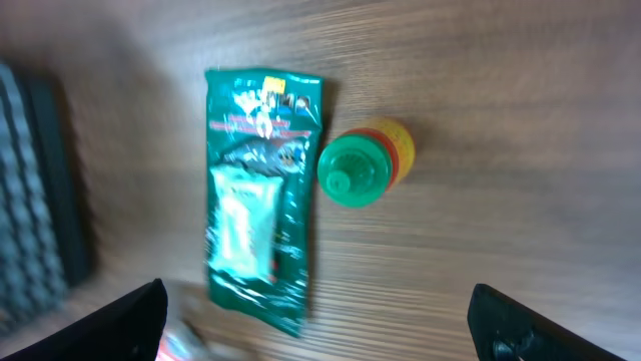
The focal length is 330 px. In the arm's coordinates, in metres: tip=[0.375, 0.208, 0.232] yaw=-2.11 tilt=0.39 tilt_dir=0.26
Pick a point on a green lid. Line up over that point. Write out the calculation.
Green lid: pixel (355, 161)
Where the gripper would land: (388, 178)
Error right in the picture ≈ -0.005 m
Error up in the picture ≈ 0.032 m
Picture right, in the arm's axes = (cos(yaw), sin(yaw)) = (cos(-2.11), sin(-2.11)) = (-0.513, -0.858)
Picture up, in the arm's axes = (-sin(yaw), cos(yaw)) = (0.858, -0.513)
Move = error right × picture right + error up × picture up = -0.005 × (-0.513, -0.858) + 0.032 × (0.858, -0.513) = (0.030, -0.012) m
Target = tip + move = (0.375, 0.208) + (0.030, -0.012) = (0.405, 0.196) m
Distance to move = √(0.030² + (-0.012)²) = 0.032 m
Already lined up (within 0.02 m)? 0.032 ≥ 0.02, so no
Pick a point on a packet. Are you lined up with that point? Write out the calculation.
Packet: pixel (263, 100)
Where the gripper would land: (388, 178)
Error right in the picture ≈ -0.125 m
Error up in the picture ≈ 0.077 m
Picture right, in the arm's axes = (cos(yaw), sin(yaw)) = (cos(-2.11), sin(-2.11)) = (-0.513, -0.858)
Picture up, in the arm's axes = (-sin(yaw), cos(yaw)) = (0.858, -0.513)
Move = error right × picture right + error up × picture up = -0.125 × (-0.513, -0.858) + 0.077 × (0.858, -0.513) = (0.130, 0.068) m
Target = tip + move = (0.375, 0.208) + (0.130, 0.068) = (0.505, 0.276) m
Distance to move = √(0.130² + 0.068²) = 0.147 m
Lined up (within 0.02 m)? 0.147 ≥ 0.02, so no
